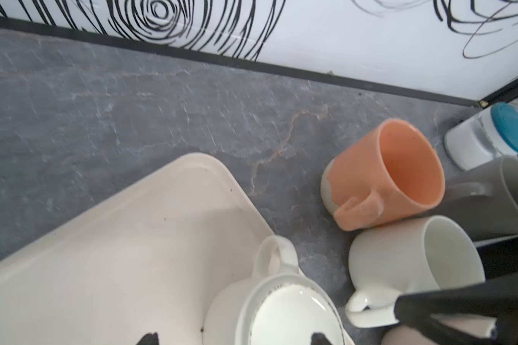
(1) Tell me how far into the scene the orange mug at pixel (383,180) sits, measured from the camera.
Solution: It's roughly 23.0 cm from the lens.
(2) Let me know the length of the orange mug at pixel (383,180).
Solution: I'd say 12.9 cm.
